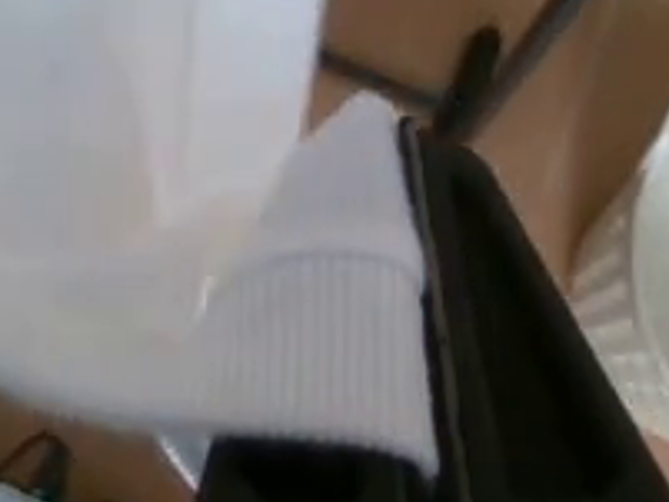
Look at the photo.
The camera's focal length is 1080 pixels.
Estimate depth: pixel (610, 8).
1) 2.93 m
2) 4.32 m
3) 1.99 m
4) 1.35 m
4

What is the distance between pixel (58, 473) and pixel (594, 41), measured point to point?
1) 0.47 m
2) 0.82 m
2

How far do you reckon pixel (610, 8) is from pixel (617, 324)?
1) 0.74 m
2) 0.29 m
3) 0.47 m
3

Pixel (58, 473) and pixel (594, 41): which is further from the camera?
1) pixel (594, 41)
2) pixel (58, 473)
1

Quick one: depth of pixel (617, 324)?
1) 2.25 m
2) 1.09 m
2

